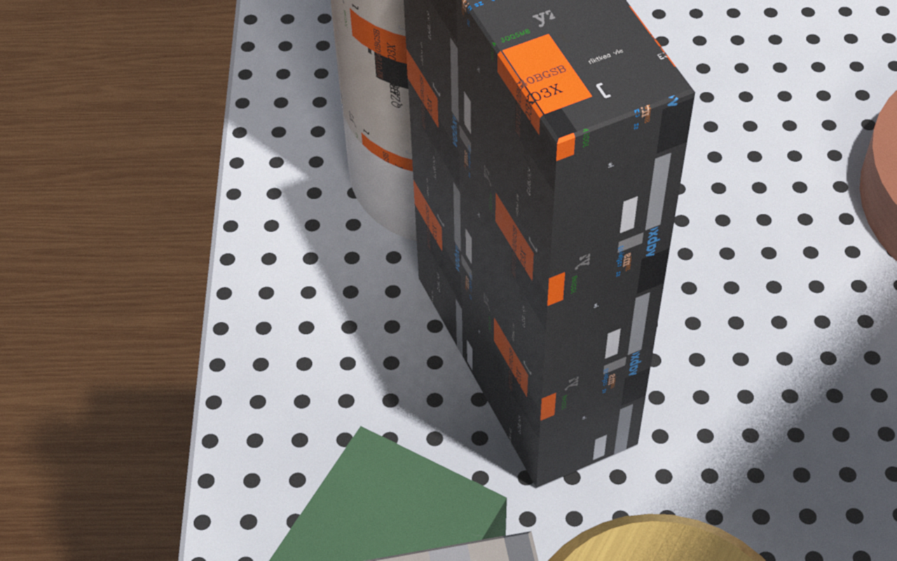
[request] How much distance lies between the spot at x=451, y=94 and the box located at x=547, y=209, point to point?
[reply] 0.059 m
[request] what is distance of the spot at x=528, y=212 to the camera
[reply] 0.418 m
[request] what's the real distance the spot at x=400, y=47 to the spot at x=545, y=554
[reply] 0.166 m
